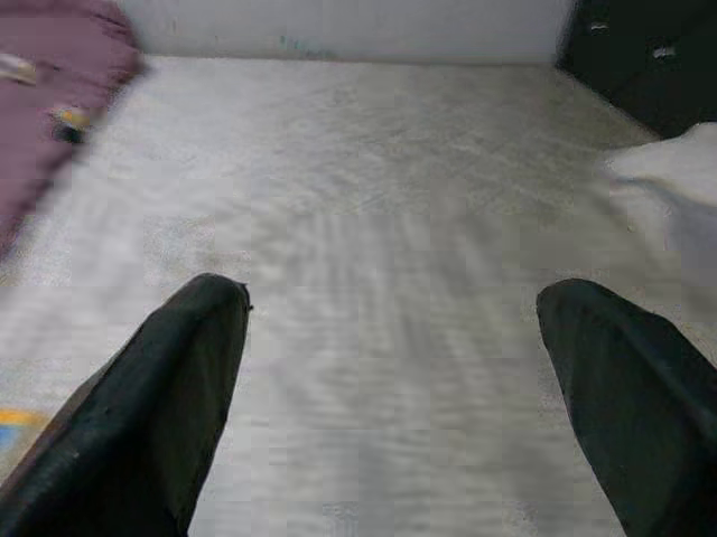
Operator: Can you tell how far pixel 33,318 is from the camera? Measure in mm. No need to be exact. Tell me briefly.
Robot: From the viewpoint of this photo, pixel 33,318 is 524 millimetres away.
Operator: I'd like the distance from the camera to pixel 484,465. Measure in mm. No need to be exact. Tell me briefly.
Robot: The camera sees pixel 484,465 at a depth of 419 millimetres.
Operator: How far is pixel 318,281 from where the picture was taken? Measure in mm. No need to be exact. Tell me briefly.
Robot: The distance from the camera to pixel 318,281 is 599 millimetres.
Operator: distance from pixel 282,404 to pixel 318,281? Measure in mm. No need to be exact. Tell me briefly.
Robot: A straight line from pixel 282,404 to pixel 318,281 would be 187 millimetres long.
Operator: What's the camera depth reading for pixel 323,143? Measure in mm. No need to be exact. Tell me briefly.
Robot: Pixel 323,143 sits 910 millimetres from the camera.
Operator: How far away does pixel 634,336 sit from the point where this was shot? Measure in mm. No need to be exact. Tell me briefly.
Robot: From the lens, pixel 634,336 is about 74 millimetres away.
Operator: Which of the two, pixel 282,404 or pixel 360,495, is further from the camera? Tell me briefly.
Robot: Comparing pixel 360,495 and pixel 282,404, the more distant object is pixel 282,404.
